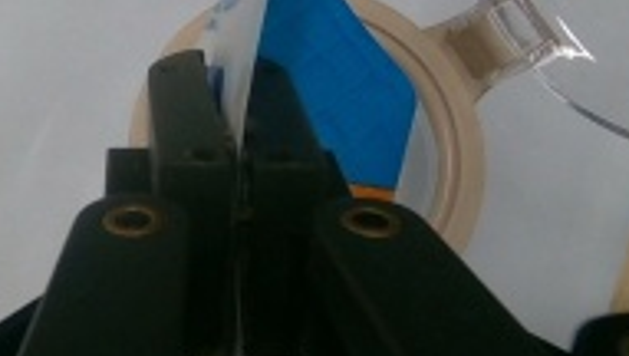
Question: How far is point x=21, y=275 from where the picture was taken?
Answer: 230mm.

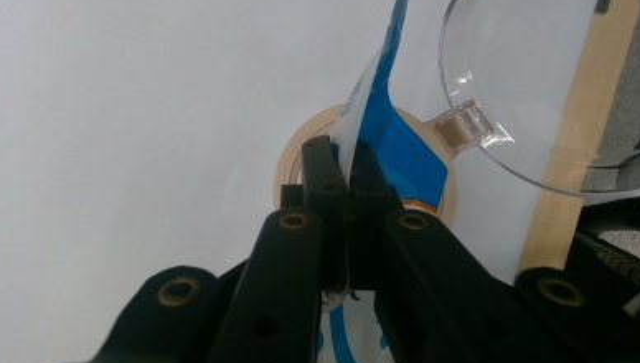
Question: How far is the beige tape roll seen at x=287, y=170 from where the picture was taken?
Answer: 152mm.

